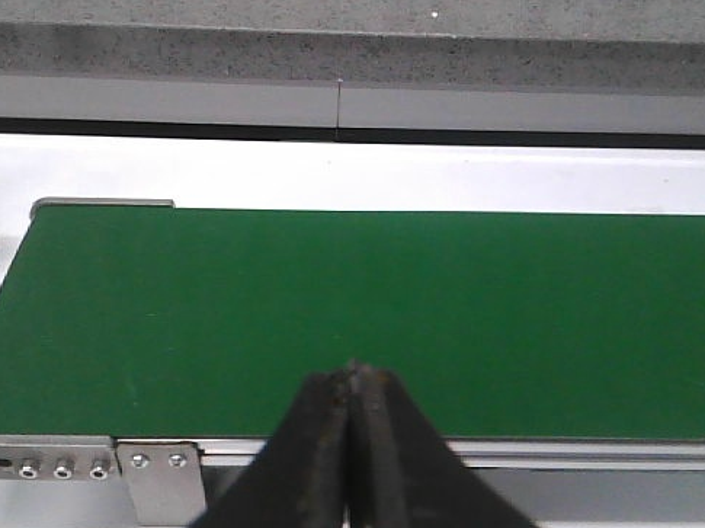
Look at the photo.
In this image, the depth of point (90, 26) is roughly 0.501 meters.
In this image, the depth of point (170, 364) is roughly 0.326 meters.
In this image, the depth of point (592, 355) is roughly 0.339 meters.
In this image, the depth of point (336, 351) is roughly 0.336 meters.
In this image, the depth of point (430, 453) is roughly 0.088 meters.
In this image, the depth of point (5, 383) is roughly 0.314 meters.
